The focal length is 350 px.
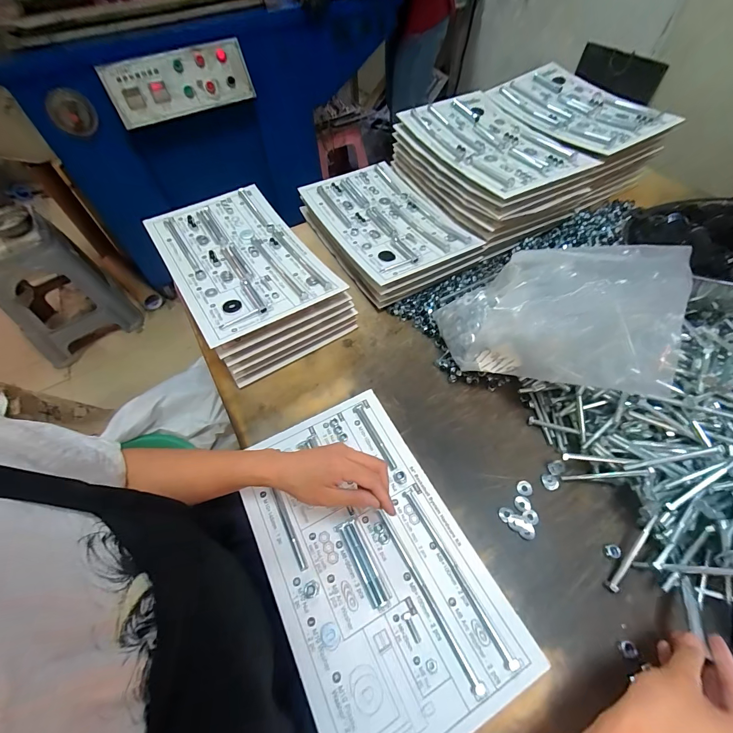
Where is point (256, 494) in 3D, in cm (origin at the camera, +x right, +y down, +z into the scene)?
(-15.3, 17.9, 48.5)

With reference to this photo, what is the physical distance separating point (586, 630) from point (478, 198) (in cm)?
70.3

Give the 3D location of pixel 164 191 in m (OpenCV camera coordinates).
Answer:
(-0.833, -0.719, 1.430)

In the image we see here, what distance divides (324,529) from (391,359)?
0.963ft

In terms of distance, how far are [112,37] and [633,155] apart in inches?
60.87

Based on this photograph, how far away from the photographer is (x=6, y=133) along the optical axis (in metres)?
1.048

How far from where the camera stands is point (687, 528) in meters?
0.422

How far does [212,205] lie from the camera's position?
28.66 inches

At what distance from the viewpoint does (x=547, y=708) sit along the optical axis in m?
0.361

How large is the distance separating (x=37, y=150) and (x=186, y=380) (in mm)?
855

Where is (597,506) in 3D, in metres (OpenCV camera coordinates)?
(0.314, 0.191, 0.472)

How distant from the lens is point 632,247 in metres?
0.471

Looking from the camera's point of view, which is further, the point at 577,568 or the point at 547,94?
the point at 547,94

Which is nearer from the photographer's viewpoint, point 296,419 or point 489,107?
point 296,419

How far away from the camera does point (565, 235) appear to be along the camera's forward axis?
29.28 inches

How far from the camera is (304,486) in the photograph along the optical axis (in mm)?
389

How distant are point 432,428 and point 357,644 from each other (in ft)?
0.953

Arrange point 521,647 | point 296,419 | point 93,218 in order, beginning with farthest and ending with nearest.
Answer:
1. point 93,218
2. point 296,419
3. point 521,647

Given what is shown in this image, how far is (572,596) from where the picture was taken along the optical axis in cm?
41.5

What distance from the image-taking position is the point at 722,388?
16.50 inches

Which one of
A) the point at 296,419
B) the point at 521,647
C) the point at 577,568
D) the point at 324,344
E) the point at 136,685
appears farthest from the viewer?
the point at 324,344

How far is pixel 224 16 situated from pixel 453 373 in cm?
146.3
